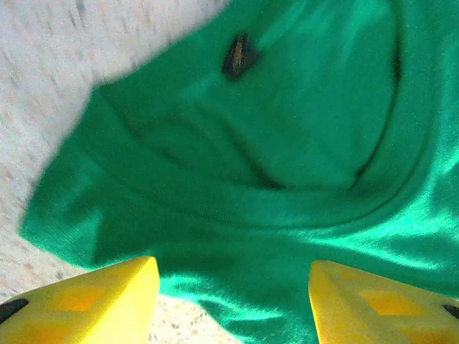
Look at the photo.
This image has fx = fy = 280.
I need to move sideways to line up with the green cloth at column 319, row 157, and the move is 4.1 cm to the right.
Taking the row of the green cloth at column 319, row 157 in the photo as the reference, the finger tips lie below it.
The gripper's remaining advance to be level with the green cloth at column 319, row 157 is 5.6 cm.
